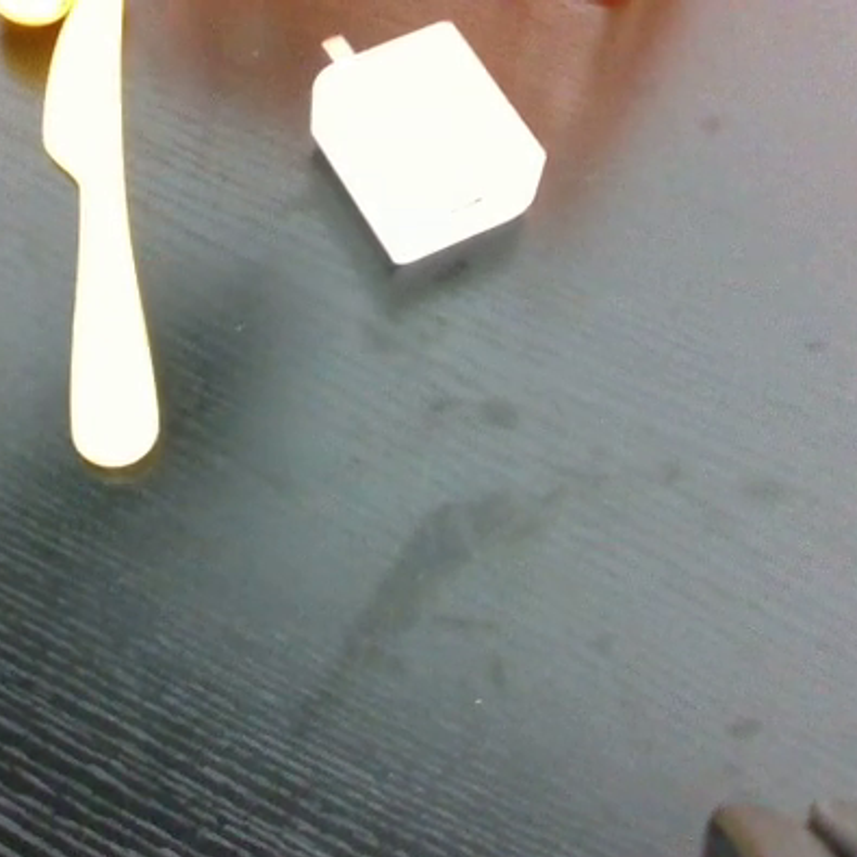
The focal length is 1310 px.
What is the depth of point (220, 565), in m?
0.34
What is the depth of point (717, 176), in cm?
39.3
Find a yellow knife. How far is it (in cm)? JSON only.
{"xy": [98, 241], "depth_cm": 37.9}
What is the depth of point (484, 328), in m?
0.37
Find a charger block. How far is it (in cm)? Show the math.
Pixel: (428, 142)
Endpoints: (366, 51), (484, 232)
Size in the image = sqrt((484 - 366)**2 + (232 - 51)**2) = 216 px
Real size ~ 6.1 cm
Depth = focal length * real size / size in the image = 1310 * 6.1 / 216 = 37.0 cm
